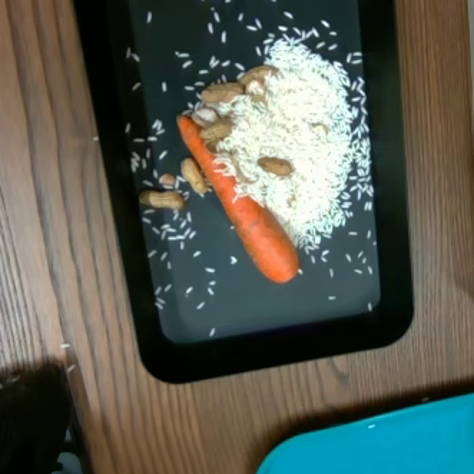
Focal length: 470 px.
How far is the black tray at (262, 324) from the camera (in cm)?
32.6
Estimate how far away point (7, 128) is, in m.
0.291
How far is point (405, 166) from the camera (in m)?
0.343
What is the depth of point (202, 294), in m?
0.333
